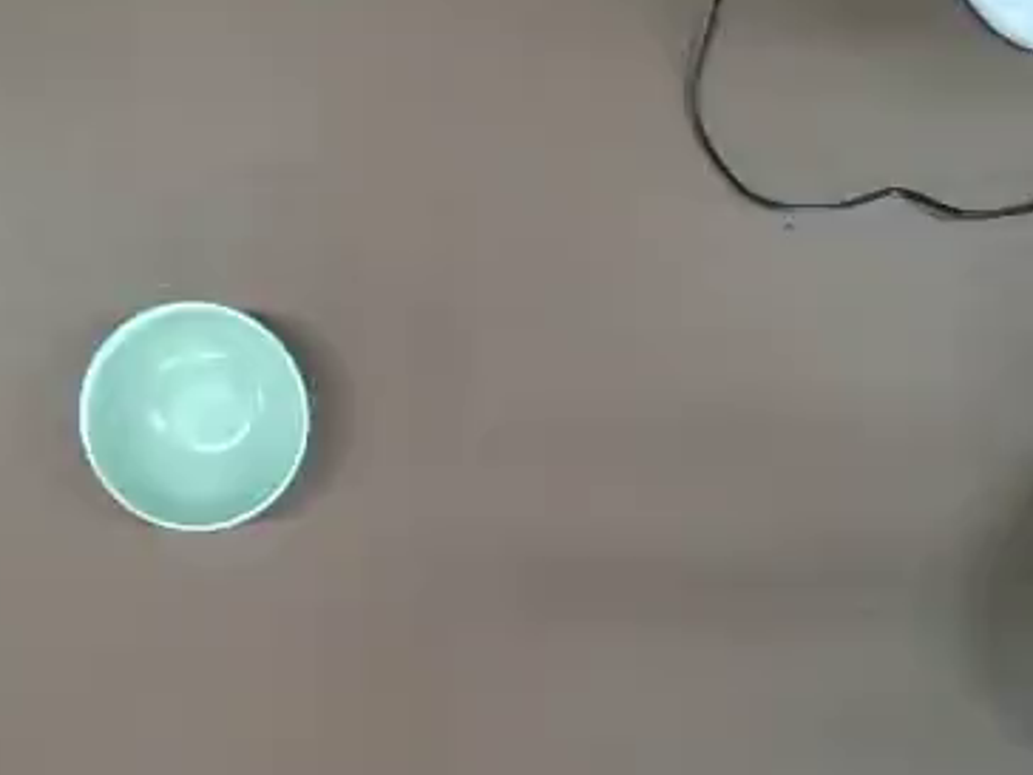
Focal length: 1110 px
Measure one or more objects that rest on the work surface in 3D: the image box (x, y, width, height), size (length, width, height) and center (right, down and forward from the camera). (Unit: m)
1. small green bowl: [79, 301, 233, 230], [0.121, 0.120, 0.037], [-0.175, 0.015, 0.597] m

